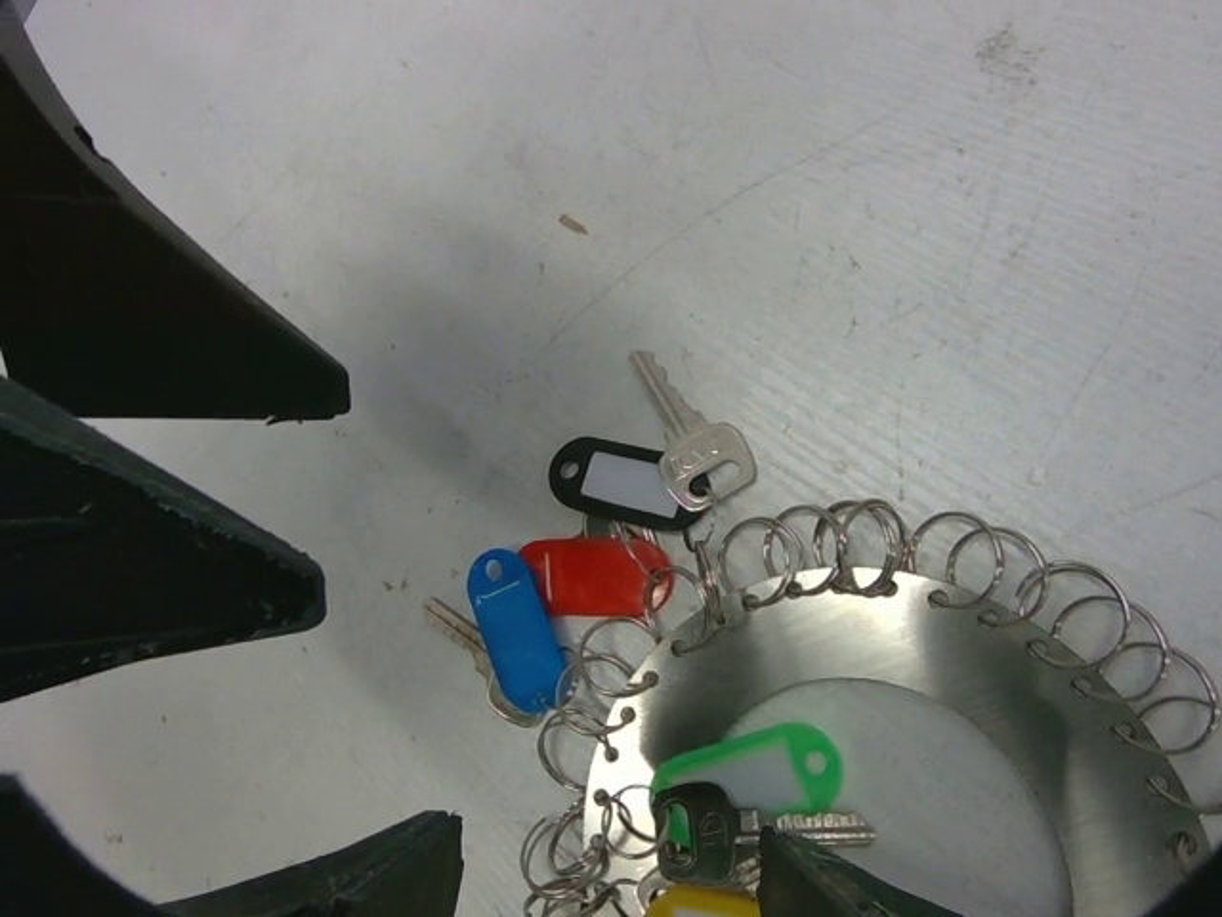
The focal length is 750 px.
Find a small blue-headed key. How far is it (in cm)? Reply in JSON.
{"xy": [516, 629], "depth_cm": 20.9}
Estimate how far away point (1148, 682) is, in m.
0.154
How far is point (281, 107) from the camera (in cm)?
28.6
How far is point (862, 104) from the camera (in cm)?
19.3
